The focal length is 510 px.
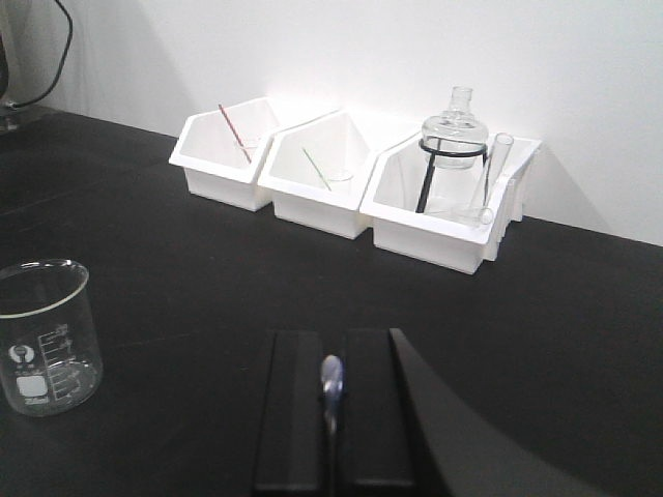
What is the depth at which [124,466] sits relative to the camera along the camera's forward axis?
1.152ft

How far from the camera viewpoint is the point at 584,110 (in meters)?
0.65

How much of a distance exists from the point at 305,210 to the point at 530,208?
1.066 feet

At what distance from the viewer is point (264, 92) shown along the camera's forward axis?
2.936 feet

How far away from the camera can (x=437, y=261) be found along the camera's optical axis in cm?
60.0

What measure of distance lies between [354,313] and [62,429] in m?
0.27

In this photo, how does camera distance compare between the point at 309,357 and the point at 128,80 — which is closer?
the point at 309,357

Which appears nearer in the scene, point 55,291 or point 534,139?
point 55,291

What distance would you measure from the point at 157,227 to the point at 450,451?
0.65 m

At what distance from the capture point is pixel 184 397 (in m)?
0.41

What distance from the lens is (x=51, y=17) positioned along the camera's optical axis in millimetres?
1095

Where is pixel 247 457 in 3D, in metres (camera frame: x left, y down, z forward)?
(0.045, 0.118, 0.270)

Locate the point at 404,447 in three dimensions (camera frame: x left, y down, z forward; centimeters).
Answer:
(-1.1, 3.4, 8.1)

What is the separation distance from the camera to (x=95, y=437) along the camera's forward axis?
1.217 feet

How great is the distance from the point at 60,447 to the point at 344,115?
59.9cm

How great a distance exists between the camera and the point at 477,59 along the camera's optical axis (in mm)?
696

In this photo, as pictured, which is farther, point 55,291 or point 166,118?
point 166,118
